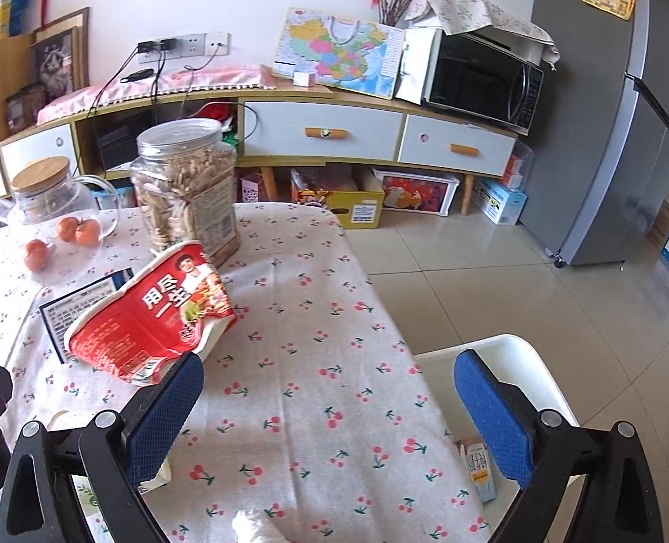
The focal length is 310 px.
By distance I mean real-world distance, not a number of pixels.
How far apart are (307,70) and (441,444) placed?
1.056 meters

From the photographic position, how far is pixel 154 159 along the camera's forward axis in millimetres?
226

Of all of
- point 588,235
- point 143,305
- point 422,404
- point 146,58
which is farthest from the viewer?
point 588,235

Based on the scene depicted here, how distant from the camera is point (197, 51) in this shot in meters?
0.795

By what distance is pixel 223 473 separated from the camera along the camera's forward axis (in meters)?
0.169

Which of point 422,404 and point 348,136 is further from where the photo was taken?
point 348,136

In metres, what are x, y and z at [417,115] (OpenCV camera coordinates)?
(0.258, -0.483, 0.849)

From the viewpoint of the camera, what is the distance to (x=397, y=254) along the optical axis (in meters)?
0.924

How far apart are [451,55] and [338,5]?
17.39 inches

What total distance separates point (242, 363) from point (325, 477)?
4.49 inches

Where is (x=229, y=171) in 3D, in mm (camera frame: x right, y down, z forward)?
(-104, -99, 284)

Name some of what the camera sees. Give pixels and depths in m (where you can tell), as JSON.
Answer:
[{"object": "white bin", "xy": [507, 348], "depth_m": 0.364}, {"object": "small carton", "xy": [479, 468]}]

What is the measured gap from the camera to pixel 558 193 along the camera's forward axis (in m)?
0.949

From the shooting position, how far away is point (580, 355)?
67.3cm

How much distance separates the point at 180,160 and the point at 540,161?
1.304 m

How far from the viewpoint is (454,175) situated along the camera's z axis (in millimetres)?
1091

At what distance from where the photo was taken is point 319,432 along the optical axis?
0.205 meters

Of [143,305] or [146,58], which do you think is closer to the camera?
[143,305]
